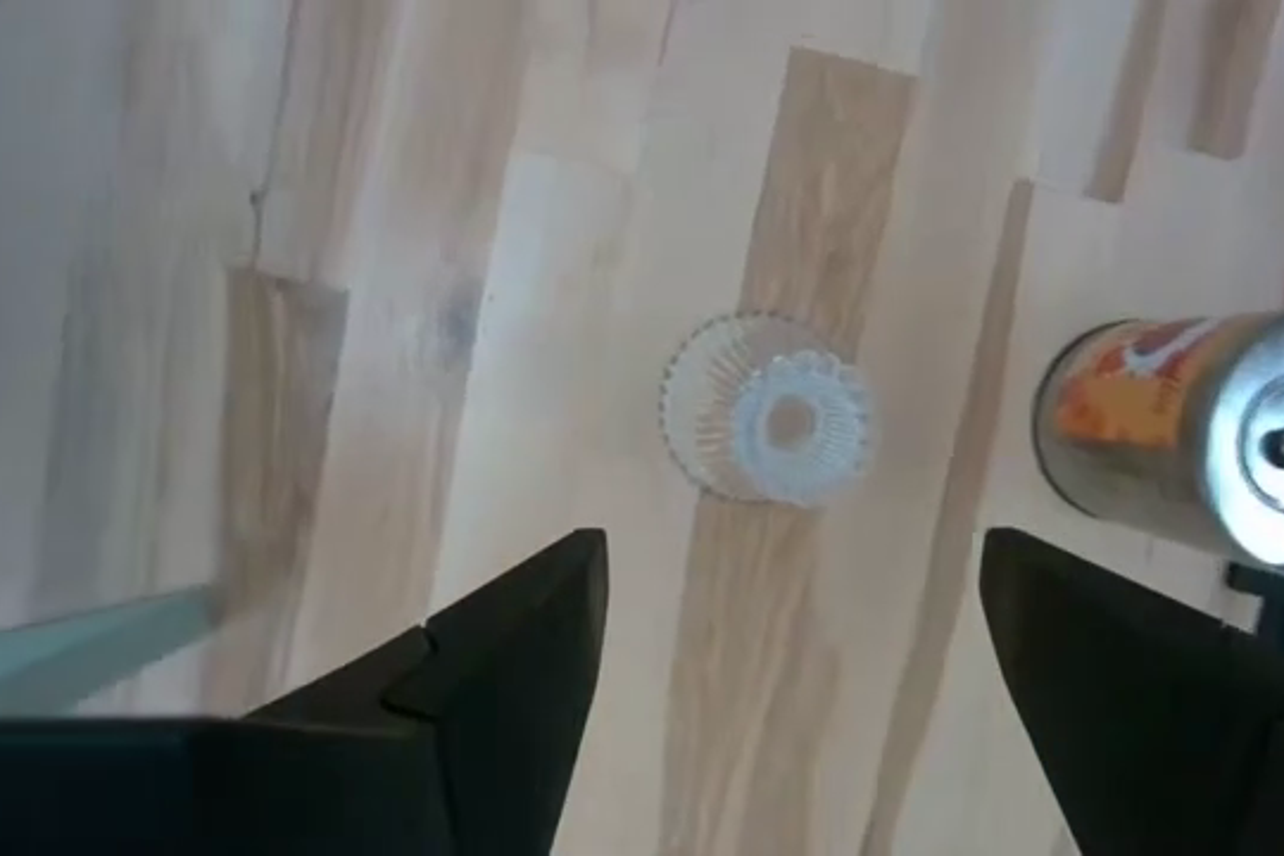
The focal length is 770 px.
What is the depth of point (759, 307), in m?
0.290
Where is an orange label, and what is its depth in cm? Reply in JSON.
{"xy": [1135, 369], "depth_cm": 25.3}
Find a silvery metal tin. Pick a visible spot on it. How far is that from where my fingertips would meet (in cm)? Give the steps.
Where the fingertips would meet: pixel (802, 568), depth ≈ 11.0 cm
Silvery metal tin: pixel (1171, 400), depth ≈ 23.1 cm
Forward = object depth - fingertip depth = 23.1 - 11.0 = 12.1 cm
Right of the fingertips ≈ 12.3 cm
Down from the fingertips ≈ -2.9 cm
Total distance = √(forward² + right² + down²) = √(12.1² + 12.3² + (-2.9)²) = 17.5 cm
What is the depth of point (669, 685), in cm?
28.6
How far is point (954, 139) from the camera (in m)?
0.299
